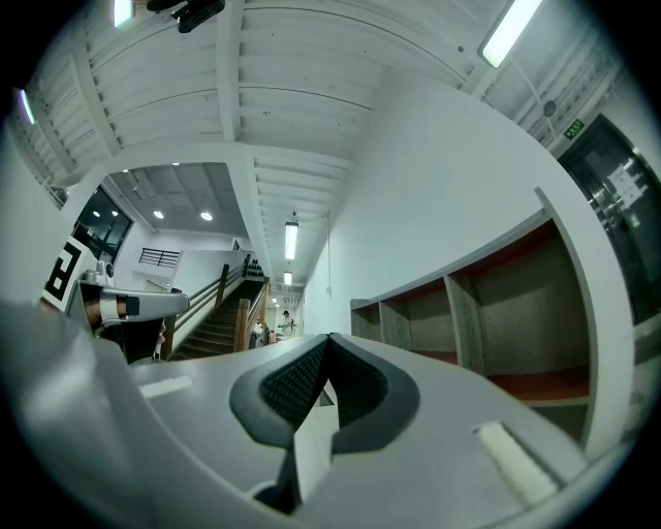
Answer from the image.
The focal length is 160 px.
Q1. Depth reading at the surface at (313, 251)?
A1. From the lens, the surface at (313, 251) is about 3.27 m away.

Q2. Which has the larger depth value, the surface at (371, 285) or the surface at (334, 146)?
A2. Comparing the surface at (334, 146) and the surface at (371, 285), the more distant object is the surface at (334, 146).

Q3. Please tell me the depth of the surface at (278, 148) as seen from the camera.
A3. By my estimate, the surface at (278, 148) is 1.24 m from the camera.

Q4. which is nearer, the surface at (206, 138) or the surface at (254, 178)
A4. Of the surface at (206, 138) and the surface at (254, 178), the lower depth value goes to the surface at (206, 138).

Q5. Is the separation between the surface at (441, 306) and the camera under 0.6 m? Reply YES or NO.
A5. YES

Q6. how far is the surface at (206, 138) from the surface at (278, 148) in real life
A6. Measured point to point, the surface at (278, 148) and the surface at (206, 138) are 0.77 m apart.

